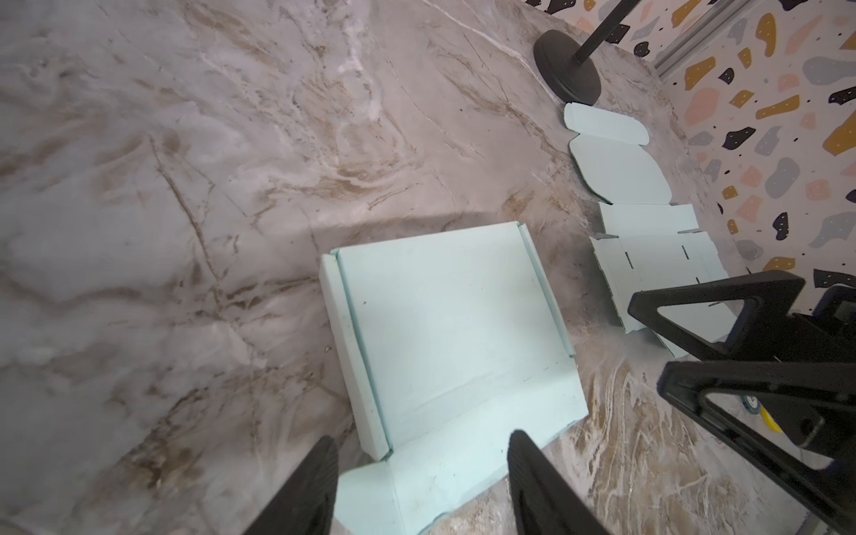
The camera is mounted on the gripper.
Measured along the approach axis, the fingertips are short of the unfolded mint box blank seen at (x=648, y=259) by 0.28 metres.
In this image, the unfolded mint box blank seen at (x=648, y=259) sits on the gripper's right.
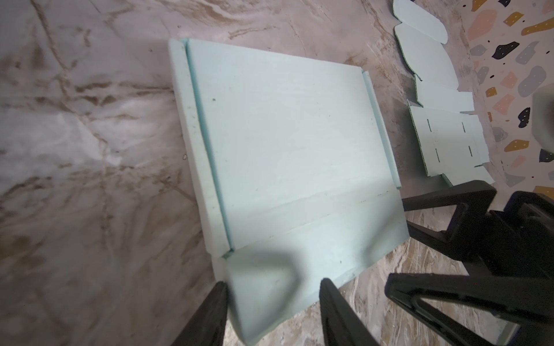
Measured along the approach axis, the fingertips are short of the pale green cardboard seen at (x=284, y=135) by 0.05 metres.
